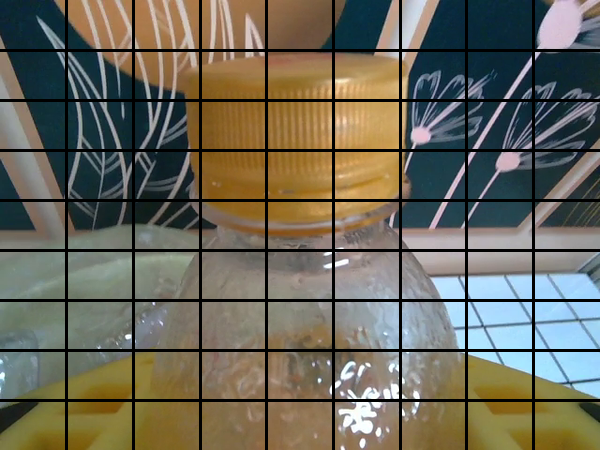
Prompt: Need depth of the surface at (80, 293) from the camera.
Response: 8.3 inches

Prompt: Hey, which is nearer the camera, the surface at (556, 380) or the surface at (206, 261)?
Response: The surface at (206, 261)

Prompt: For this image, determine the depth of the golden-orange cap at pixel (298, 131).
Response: 2.5 inches

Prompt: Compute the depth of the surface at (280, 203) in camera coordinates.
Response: 2.7 inches

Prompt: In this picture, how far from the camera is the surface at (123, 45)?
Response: 12.0 inches

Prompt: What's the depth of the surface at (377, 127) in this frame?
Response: 2.7 inches

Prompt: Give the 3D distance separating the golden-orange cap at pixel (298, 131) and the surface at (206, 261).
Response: 1.4 inches

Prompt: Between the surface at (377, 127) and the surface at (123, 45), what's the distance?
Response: 12.3 inches

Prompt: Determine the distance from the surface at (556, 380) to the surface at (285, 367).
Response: 26.4 inches

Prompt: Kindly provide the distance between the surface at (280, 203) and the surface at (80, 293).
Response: 7.5 inches

